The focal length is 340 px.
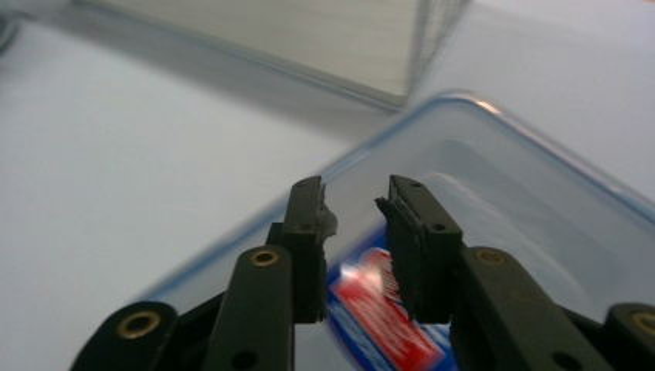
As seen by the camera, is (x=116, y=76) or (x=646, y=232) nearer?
(x=646, y=232)

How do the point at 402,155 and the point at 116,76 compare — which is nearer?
the point at 402,155

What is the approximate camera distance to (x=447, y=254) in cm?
7.6

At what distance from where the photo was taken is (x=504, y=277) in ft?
0.213

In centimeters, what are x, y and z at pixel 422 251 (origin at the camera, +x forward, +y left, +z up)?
(7.7, -2.2, -1.5)

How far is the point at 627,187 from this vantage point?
0.202 meters

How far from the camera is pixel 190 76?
0.291m

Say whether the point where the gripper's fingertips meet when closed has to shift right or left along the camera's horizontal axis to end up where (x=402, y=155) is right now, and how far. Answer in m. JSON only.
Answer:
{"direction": "right", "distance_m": 0.043}

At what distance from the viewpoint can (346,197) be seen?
218 mm

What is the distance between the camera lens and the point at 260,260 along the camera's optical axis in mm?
73

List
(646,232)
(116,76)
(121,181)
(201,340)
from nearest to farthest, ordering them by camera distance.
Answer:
(201,340), (646,232), (121,181), (116,76)

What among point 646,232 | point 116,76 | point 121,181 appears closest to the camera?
point 646,232

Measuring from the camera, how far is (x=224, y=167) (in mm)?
238

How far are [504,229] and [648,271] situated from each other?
0.235ft

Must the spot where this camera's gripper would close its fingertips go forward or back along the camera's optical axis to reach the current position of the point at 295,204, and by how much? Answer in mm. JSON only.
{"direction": "back", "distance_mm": 21}

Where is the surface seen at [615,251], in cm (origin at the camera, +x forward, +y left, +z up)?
(18.4, -16.1, -3.6)

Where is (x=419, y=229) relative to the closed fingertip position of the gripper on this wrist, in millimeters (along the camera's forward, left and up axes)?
(-34, -13, -2)

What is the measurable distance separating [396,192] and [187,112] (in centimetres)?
22.4

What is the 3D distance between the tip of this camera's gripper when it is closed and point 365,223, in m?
0.096

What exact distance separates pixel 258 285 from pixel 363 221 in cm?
14.8

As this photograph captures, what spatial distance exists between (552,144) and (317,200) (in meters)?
0.203

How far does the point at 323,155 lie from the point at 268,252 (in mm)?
166

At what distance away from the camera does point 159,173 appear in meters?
0.240

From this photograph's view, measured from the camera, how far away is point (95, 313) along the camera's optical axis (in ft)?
0.636

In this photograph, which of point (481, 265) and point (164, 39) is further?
point (164, 39)

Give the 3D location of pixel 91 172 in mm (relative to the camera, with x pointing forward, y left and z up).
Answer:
(247, 174, 10)

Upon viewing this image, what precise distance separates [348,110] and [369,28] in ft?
0.263
